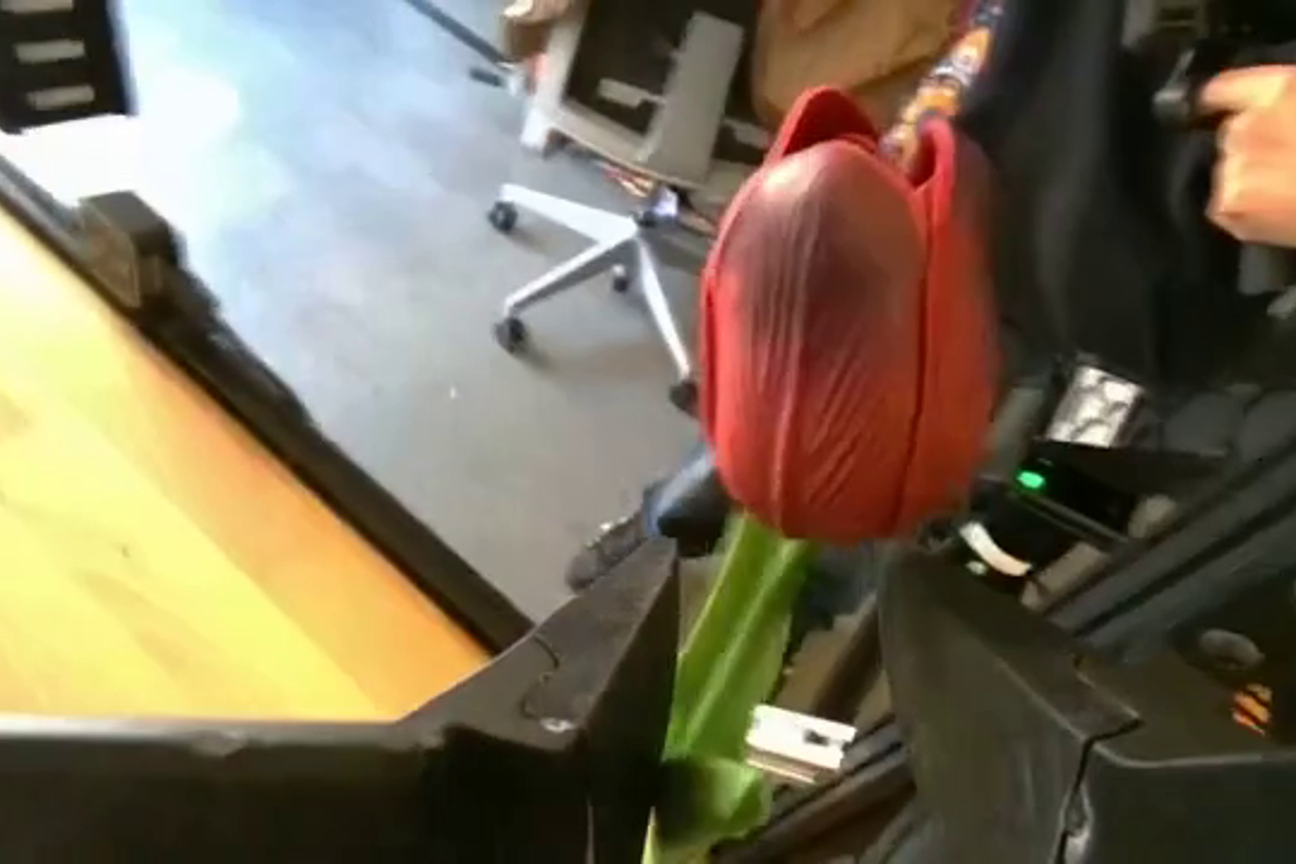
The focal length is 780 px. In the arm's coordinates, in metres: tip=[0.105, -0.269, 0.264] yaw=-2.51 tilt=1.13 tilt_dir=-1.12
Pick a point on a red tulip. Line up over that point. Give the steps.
Red tulip: at (850, 313)
Where the gripper would land: (765, 574)
Gap right in the image ≈ -0.007 m, ignoring height (the point only appears right of the landing spot because of the viewpoint)
Gap up in the image ≈ 0.009 m
Image right, in the arm's axes = (cos(yaw), sin(yaw)) = (cos(-2.51), sin(-2.51)) = (-0.807, -0.590)
Image up, in the arm's axes = (-sin(yaw), cos(yaw)) = (0.590, -0.807)
Move = gap right × image right + gap up × image up = -0.007 × (-0.807, -0.590) + 0.009 × (0.590, -0.807) = (0.011, -0.003) m
Target = tip + move = (0.105, -0.269) + (0.011, -0.003) = (0.116, -0.272) m
Distance to move = √(0.011² + (-0.003)²) = 0.011 m
Already lined up (within 0.02 m)? 0.011 < 0.02, so yes
